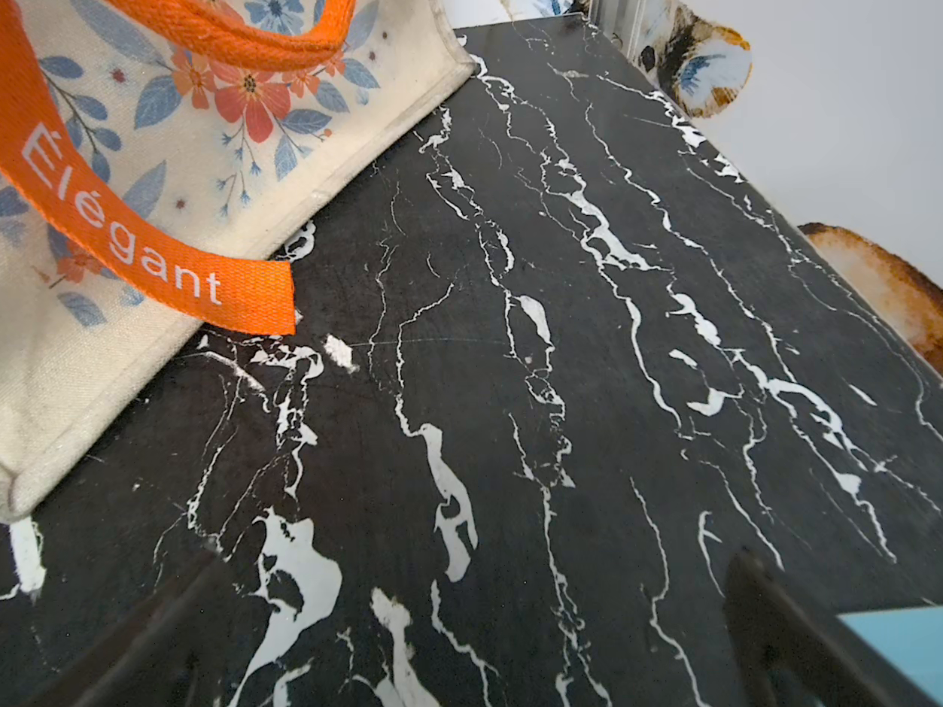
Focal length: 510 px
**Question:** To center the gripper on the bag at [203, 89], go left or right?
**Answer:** left

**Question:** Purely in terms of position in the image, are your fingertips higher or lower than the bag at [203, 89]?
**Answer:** lower

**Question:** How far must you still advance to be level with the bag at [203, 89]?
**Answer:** 0.172 m

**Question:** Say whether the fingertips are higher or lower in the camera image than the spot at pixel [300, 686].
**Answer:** higher

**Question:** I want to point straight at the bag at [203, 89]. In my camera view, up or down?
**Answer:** up

